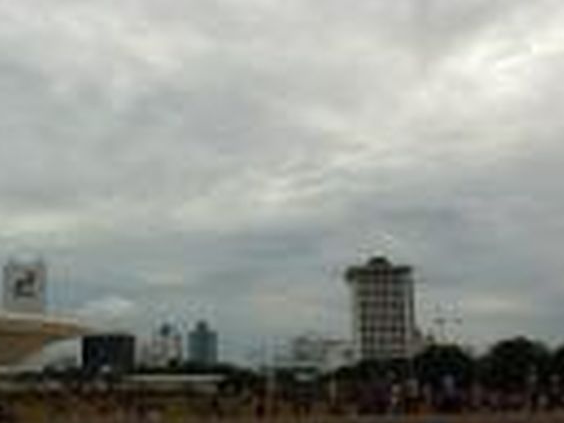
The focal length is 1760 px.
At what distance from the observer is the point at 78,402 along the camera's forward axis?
239ft

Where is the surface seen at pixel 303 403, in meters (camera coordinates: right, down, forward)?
(0.78, 7.03, 64.92)

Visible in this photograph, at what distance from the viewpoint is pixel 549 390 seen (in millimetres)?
68358

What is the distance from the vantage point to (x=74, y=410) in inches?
2624

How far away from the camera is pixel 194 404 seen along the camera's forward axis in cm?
7206

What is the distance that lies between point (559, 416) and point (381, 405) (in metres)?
10.8

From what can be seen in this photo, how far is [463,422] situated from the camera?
4391 centimetres

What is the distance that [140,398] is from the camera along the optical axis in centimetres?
7536

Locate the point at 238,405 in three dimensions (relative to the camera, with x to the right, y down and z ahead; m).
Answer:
(-1.70, 7.54, 68.80)

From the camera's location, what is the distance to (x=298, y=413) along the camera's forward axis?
193ft

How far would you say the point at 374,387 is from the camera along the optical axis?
70082 mm

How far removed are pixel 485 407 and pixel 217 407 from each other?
11.0 meters

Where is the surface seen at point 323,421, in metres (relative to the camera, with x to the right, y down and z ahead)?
(1.16, 5.87, 49.60)

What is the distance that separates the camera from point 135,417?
5719 centimetres
